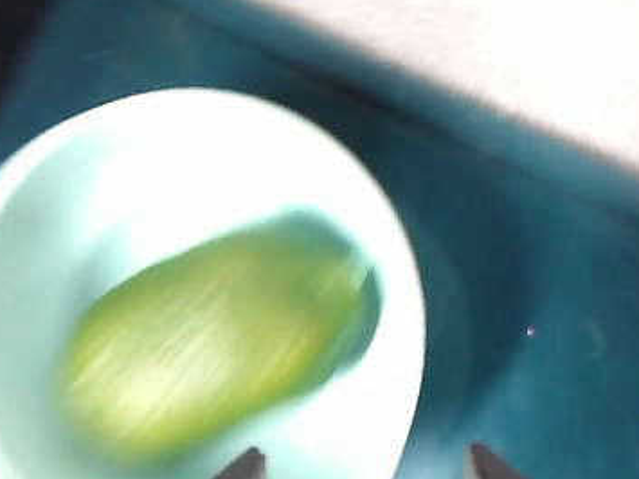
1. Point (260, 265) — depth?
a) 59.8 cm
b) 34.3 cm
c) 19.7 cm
c
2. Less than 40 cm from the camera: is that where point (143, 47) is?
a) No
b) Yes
b
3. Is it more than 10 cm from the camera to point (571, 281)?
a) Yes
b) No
a
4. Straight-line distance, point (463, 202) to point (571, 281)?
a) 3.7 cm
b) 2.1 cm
a
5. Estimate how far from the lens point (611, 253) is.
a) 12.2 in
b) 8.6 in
b
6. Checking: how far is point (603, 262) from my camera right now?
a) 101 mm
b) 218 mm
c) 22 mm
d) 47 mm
b
